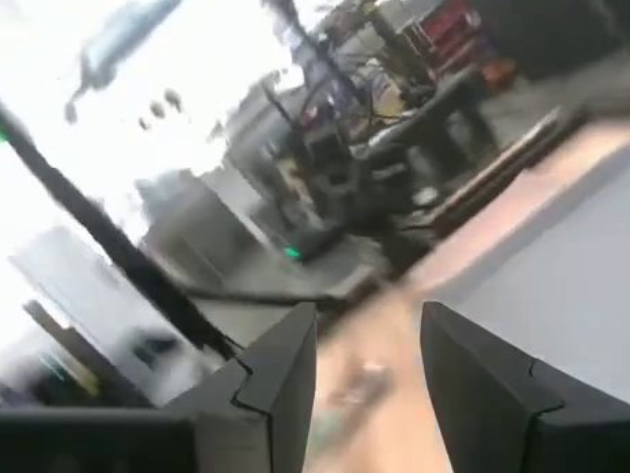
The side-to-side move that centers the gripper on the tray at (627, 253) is twenty-five centimetres to the right.
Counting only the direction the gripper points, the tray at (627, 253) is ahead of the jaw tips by twenty-six centimetres.
